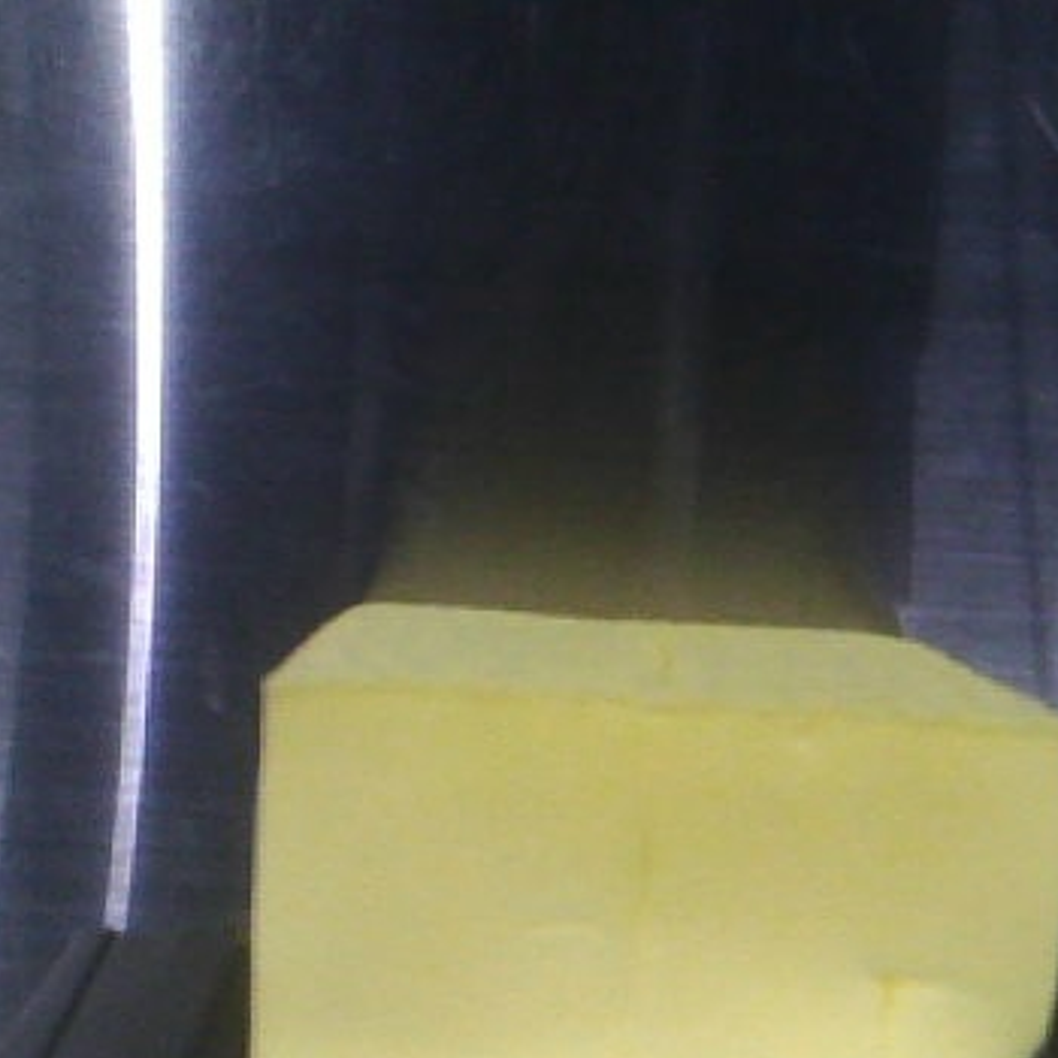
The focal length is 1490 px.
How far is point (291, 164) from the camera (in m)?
0.16
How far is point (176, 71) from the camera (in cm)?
16.2
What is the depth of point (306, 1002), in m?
0.10
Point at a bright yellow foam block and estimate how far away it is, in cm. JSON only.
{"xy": [660, 926], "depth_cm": 9.6}
